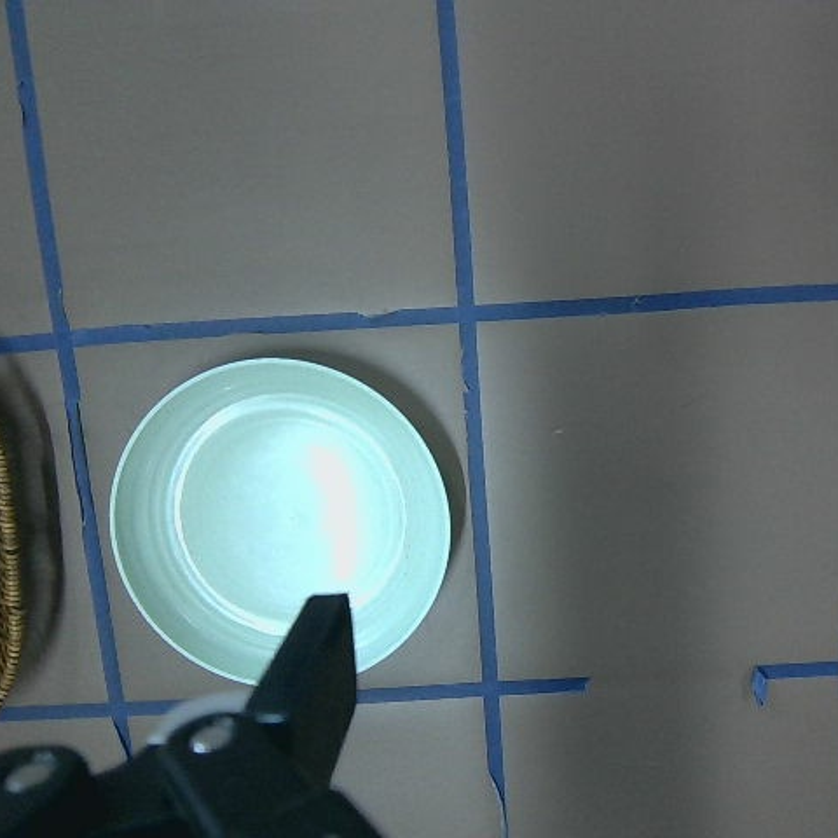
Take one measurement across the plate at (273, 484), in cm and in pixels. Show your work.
Actual size ≈ 19.7 cm
Edges: (113, 534), (446, 501)
Size in pixels = √((446 - 113)² + (534 - 501)²) = 335 px
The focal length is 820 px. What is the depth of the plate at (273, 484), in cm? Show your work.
Depth = focal length × actual size / size in pixels = 820 × 19.7 / 335 = 48.2 cm
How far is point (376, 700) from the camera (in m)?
0.522
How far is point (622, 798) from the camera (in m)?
0.535
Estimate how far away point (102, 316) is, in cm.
47.8
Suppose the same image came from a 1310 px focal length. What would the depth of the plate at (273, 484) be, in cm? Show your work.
Depth = focal length × actual size / size in pixels = 1310 × 19.7 / 335 = 77.0 cm
